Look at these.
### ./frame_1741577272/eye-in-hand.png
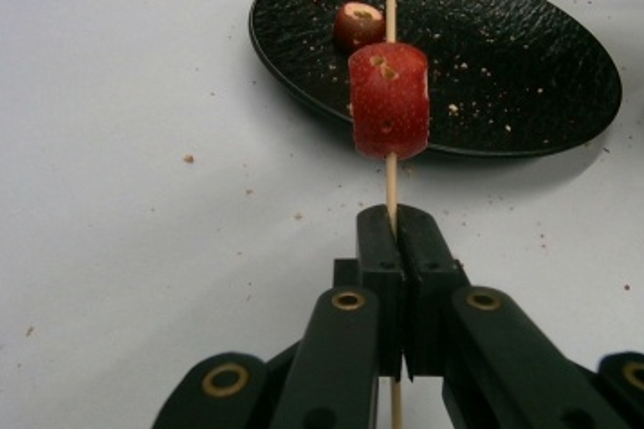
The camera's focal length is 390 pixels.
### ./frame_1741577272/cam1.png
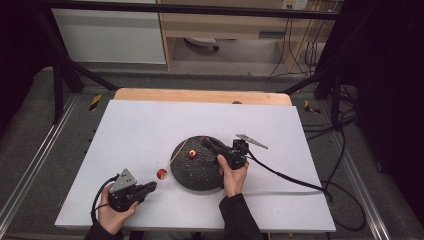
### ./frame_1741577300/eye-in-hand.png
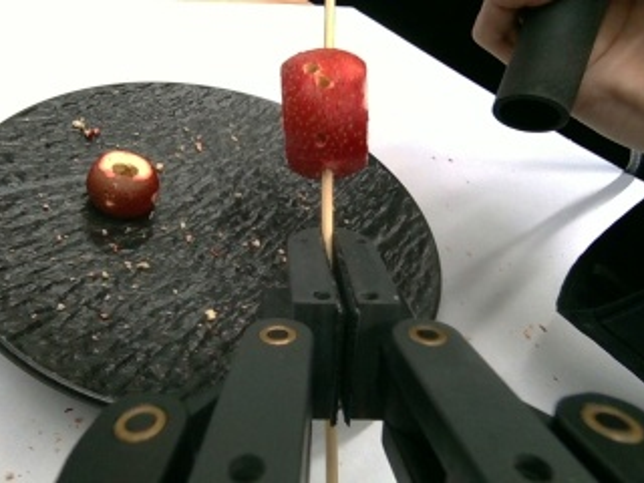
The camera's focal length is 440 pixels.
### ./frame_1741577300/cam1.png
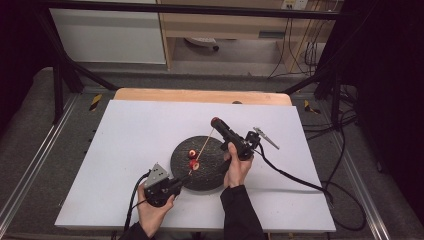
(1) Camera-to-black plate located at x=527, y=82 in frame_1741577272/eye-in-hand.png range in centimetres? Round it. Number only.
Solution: 22
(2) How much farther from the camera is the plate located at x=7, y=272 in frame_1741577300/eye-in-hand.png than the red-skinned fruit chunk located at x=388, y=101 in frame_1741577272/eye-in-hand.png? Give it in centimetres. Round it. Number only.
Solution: 6
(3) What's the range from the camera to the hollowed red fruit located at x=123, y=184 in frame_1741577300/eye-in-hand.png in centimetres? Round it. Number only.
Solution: 18
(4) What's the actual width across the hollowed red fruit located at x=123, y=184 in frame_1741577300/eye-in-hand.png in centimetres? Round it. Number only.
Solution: 3
